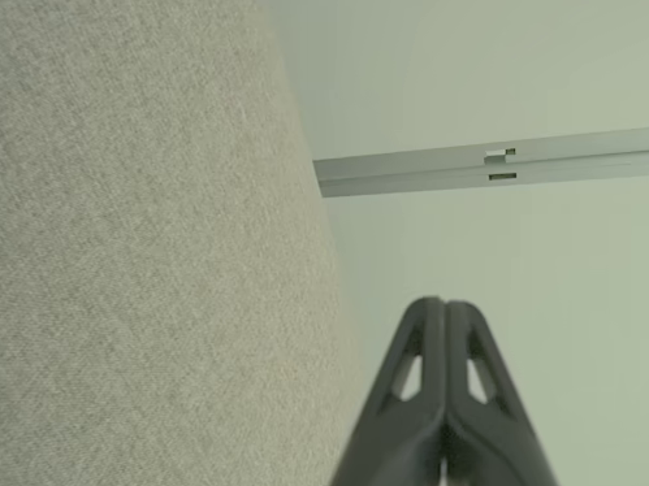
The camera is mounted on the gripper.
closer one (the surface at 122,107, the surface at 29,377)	the surface at 29,377
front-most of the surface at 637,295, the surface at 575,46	the surface at 575,46
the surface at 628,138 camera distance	687 millimetres
